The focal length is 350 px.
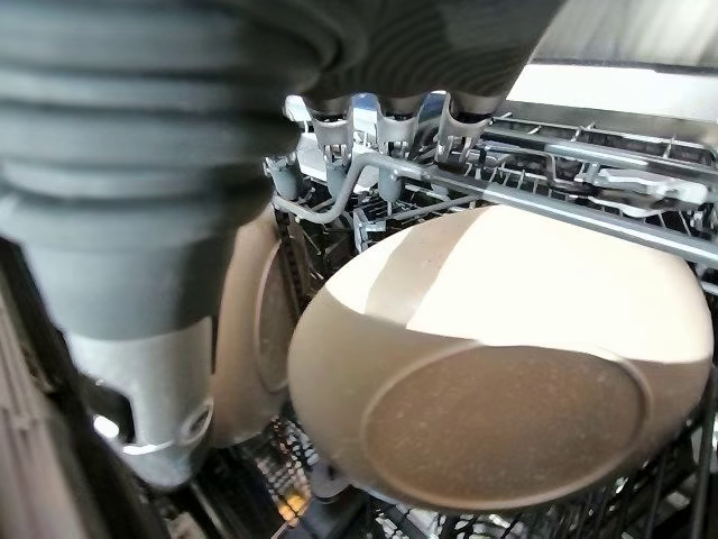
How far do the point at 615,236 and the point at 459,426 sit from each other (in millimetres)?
89

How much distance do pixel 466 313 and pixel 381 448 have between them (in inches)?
2.85

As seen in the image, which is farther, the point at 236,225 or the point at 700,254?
the point at 700,254

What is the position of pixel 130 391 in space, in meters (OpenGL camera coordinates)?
(-0.042, -0.021, -0.071)

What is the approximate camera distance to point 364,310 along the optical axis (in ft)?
0.427

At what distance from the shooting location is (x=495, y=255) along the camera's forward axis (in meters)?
0.122

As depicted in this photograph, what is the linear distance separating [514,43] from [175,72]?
62mm

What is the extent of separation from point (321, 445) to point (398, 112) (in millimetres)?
143

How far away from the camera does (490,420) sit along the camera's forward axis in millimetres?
141

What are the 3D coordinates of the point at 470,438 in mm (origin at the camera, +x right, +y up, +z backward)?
(53, -63, -147)

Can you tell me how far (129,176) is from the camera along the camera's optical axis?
0.159ft

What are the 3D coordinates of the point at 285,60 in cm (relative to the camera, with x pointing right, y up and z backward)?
(-0.8, 3.2, -5.0)

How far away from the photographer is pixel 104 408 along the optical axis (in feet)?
0.241

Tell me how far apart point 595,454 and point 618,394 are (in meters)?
0.036

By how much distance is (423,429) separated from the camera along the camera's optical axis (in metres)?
0.146

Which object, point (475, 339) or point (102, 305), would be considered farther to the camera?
point (475, 339)

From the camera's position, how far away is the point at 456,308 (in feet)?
0.388

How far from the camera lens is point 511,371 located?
0.129 m

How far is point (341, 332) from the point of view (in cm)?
13.6

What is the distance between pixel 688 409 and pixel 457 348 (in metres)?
0.094

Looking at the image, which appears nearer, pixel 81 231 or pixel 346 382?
pixel 81 231
